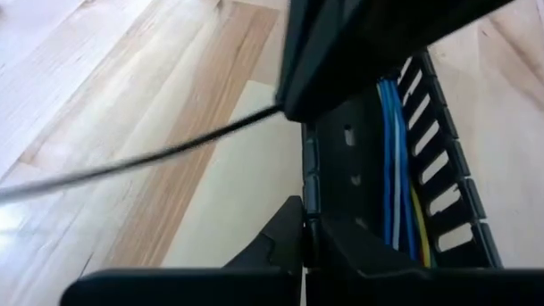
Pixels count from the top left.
depth from camera for the thin dark ziptie at <144, 160>
Tell me briefly.
Close to 152 mm.
the spot at pixel <96, 154> further from lens than the spot at pixel <300, 54>
yep
Report the depth value at the spot at pixel <242, 186>. Answer in a sentence.
The camera is 146 mm from the spot at pixel <242, 186>.
So how far away from us is the spot at pixel <413, 168> in this picture? Answer in a sentence.
The spot at pixel <413, 168> sits about 142 mm away.
How far do you reckon the thin dark ziptie at <144, 160> is from the spot at pixel <176, 224>? Tell me briefly.
Roughly 41 mm in a straight line.
Is it the spot at pixel <176, 224> or the spot at pixel <13, 38> that's closer to the camera? Tell me briefly.
The spot at pixel <176, 224>.
